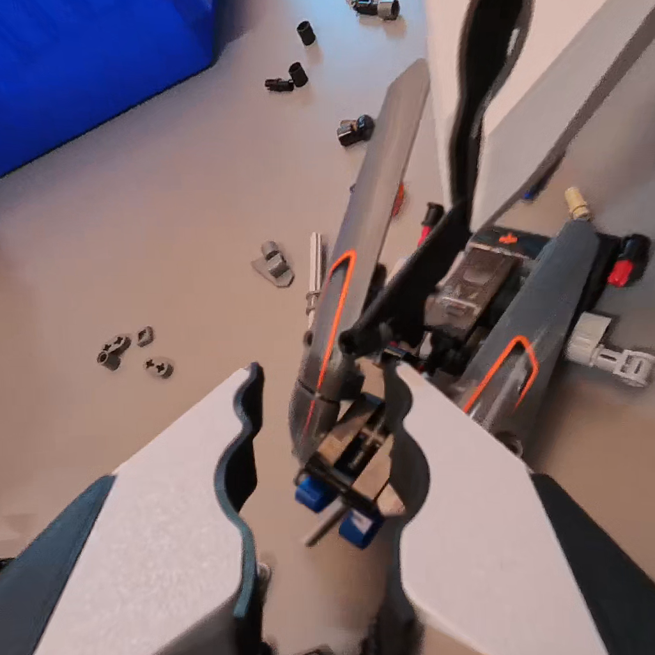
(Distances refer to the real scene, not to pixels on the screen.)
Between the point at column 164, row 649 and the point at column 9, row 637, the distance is 2.0 centimeters.
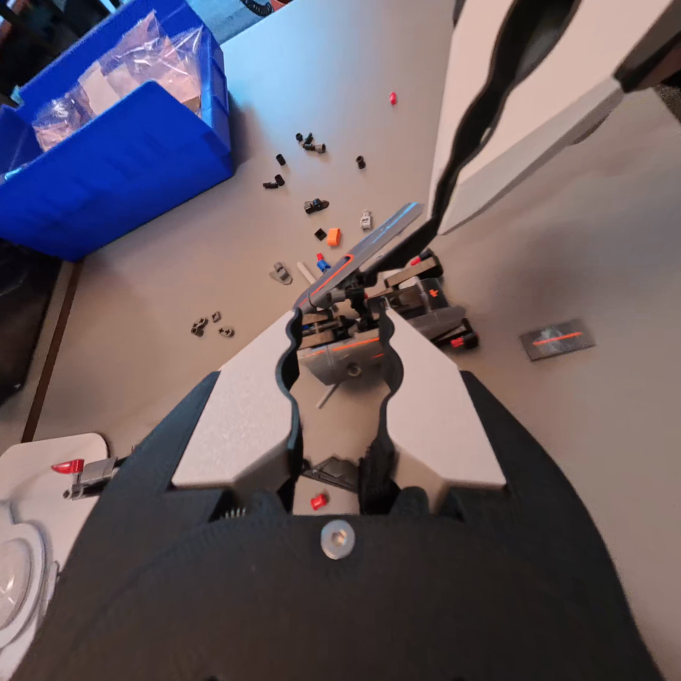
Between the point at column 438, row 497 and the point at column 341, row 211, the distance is 24.0 centimeters.
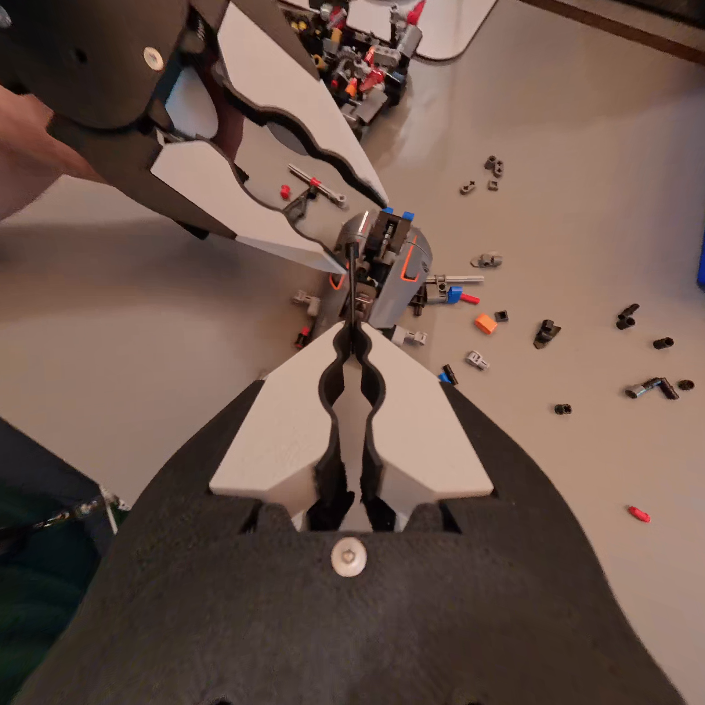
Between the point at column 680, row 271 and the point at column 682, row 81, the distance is 20.7 centimeters.
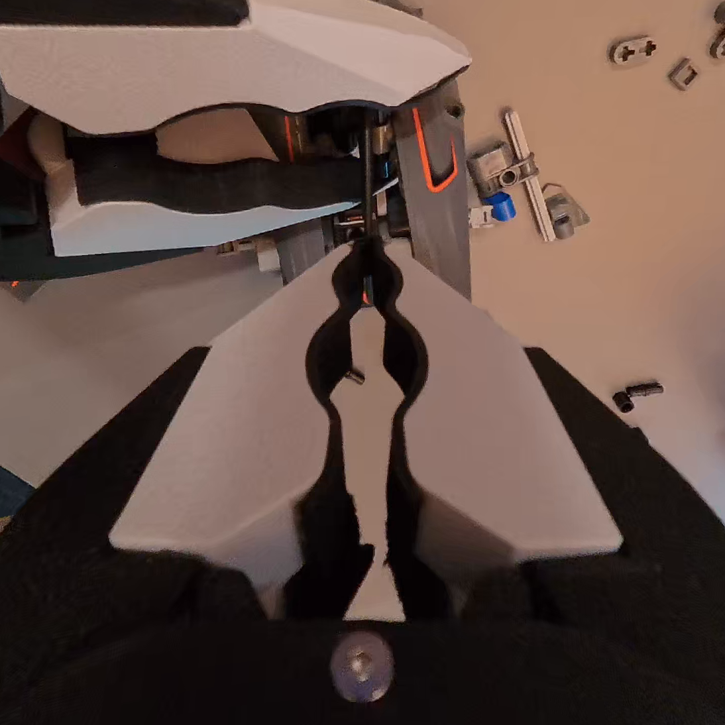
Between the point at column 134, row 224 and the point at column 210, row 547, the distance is 9.6 centimeters.
